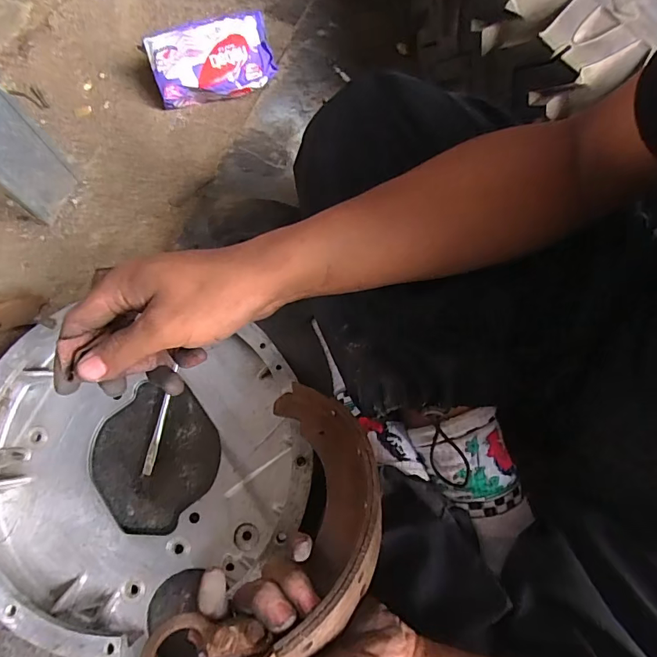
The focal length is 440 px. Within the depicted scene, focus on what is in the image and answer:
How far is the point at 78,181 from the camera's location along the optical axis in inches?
22.40

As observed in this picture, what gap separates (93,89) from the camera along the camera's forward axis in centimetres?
61.4

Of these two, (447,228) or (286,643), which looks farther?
(447,228)

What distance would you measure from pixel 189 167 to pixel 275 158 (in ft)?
0.391

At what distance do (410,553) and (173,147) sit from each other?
57.5cm

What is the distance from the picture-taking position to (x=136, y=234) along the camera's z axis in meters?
0.563

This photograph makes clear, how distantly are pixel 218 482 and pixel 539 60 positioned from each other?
1.763 feet

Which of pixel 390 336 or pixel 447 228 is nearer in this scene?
pixel 447 228

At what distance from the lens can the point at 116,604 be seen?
0.446 meters

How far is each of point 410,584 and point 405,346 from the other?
0.611 ft

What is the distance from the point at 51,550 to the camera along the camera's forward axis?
1.498 feet

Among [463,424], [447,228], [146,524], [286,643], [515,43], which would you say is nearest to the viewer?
[286,643]

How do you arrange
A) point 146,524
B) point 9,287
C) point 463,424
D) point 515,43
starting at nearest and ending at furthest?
point 463,424, point 515,43, point 146,524, point 9,287

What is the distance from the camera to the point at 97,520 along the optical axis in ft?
1.527

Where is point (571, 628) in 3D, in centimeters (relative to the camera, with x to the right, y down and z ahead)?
(16.9, 20.8, 30.5)

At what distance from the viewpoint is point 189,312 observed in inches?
9.94

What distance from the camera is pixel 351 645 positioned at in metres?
0.253

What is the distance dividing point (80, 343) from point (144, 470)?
0.858ft

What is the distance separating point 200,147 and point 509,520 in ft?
1.936

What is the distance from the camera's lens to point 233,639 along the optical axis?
0.813ft

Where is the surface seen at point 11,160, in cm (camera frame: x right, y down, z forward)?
(-34.2, -18.1, 46.7)

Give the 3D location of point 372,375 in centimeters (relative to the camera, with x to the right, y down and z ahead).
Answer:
(3.8, 4.1, 38.6)

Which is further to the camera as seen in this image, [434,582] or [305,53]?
[305,53]
